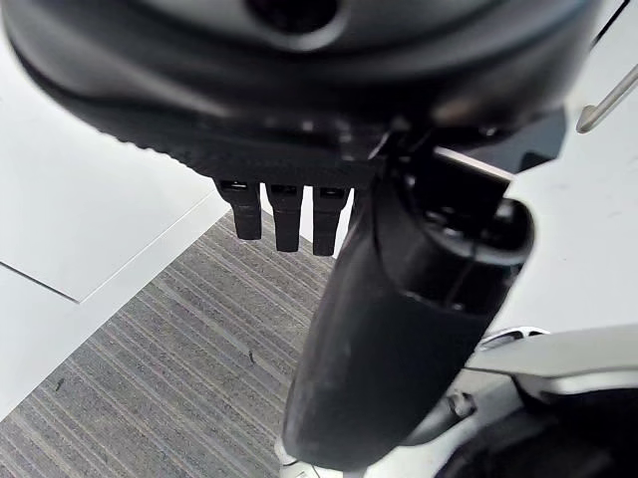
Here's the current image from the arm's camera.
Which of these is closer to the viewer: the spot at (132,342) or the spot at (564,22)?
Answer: The spot at (564,22) is in front.
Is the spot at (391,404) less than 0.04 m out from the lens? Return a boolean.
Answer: False
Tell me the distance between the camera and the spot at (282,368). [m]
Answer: Roughly 0.599 m from the viewpoint.
